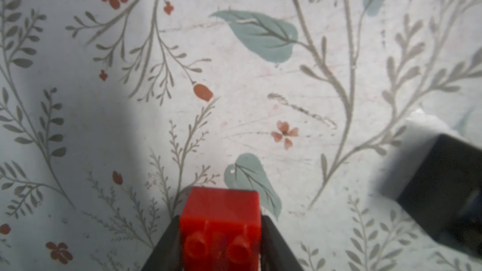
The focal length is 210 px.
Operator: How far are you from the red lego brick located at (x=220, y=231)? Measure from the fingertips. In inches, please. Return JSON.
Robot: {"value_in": 0.6}
